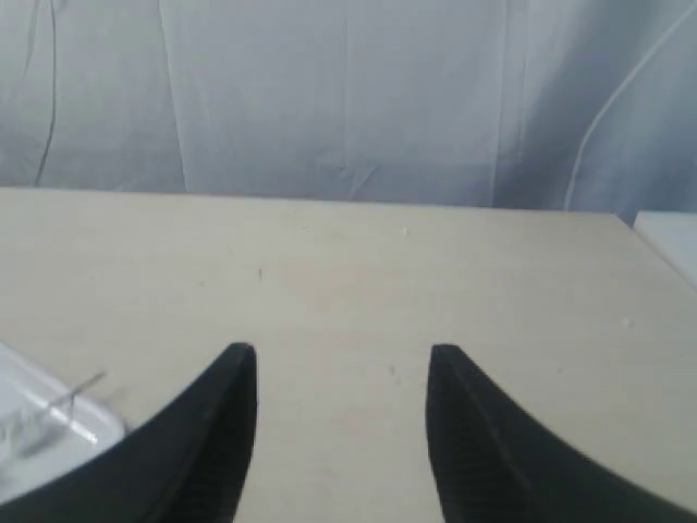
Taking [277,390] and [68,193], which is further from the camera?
[68,193]

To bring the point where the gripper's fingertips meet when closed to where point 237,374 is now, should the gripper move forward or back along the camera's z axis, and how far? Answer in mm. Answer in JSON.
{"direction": "back", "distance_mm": 22}

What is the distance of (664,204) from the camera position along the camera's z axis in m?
0.815

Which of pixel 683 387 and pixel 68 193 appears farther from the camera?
pixel 68 193

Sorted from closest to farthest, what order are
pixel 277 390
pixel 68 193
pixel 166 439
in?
pixel 166 439, pixel 277 390, pixel 68 193

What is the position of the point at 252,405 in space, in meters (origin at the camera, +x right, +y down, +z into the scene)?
(-0.019, 0.034, 0.111)

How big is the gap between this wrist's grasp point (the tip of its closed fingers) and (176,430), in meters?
0.047

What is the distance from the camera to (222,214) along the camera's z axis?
661 millimetres

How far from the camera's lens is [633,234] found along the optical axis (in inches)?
26.01

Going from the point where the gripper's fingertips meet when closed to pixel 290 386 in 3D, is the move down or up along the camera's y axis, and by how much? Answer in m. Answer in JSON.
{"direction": "down", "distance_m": 0.079}

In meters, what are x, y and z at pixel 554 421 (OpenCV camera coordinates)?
(0.147, 0.129, 0.384)

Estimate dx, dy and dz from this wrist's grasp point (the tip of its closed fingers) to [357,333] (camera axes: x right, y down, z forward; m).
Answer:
(0.010, 0.050, 0.342)

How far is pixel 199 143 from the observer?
794mm

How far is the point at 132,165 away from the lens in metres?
0.823

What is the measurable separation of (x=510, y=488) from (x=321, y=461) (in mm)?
299

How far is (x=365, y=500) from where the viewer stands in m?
0.322

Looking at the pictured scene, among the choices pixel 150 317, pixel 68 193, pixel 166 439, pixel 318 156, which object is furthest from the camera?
pixel 318 156

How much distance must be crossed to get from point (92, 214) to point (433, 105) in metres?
0.467

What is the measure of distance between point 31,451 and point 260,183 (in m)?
0.528

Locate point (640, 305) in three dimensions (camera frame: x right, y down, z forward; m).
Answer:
(0.282, 0.064, 0.521)

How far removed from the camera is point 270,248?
1.931 feet

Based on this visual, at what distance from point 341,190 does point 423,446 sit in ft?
1.664

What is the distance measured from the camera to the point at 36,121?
2.652 ft

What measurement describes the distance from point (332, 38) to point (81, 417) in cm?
54.5

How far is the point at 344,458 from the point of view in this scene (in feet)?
1.144

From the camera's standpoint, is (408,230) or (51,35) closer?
(408,230)

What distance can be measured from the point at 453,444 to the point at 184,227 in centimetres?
57.2
